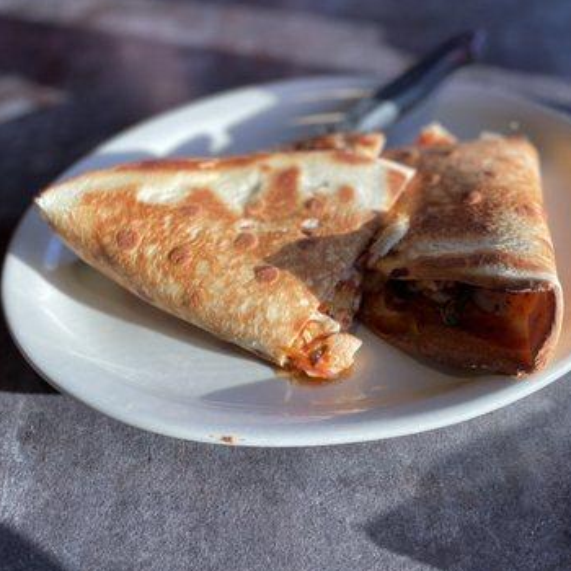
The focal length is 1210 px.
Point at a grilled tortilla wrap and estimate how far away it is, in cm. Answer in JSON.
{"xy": [239, 243], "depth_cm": 53.3}
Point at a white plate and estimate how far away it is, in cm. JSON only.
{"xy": [384, 377], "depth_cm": 51.7}
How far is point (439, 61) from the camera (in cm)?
67.7
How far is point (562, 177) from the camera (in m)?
0.623
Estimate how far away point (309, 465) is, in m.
0.495
